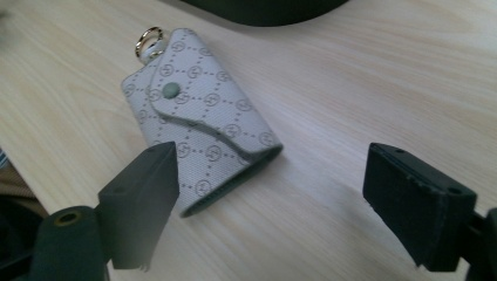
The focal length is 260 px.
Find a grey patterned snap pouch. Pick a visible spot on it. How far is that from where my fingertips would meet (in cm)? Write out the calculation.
Where the fingertips would meet: at (268, 155), depth ≈ 11.2 cm
Grey patterned snap pouch: at (193, 109), depth ≈ 13.8 cm
Ahead = object depth - fingertip depth = 13.8 - 11.2 = 2.6 cm
Right of the fingertips ≈ -3.8 cm
Down from the fingertips ≈ -2.3 cm
Total distance = sqrt(ahead^2 + right^2 + down^2) = sqrt(2.6^2 + (-3.8)^2 + (-2.3)^2) = 5.1 cm
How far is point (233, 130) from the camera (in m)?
0.128
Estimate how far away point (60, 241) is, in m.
0.054
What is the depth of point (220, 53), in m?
0.182
